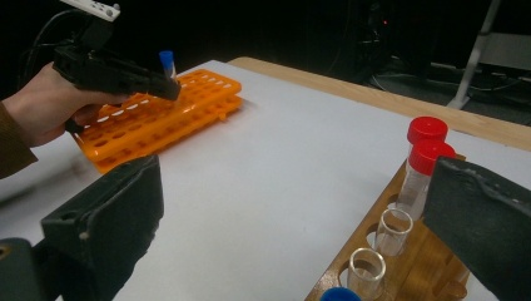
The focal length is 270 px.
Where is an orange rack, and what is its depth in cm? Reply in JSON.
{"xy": [135, 128], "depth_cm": 36.7}
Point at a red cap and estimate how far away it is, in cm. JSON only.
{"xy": [430, 148], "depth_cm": 14.7}
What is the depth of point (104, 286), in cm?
6.0
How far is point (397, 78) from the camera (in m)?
1.871
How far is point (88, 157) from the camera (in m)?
0.325
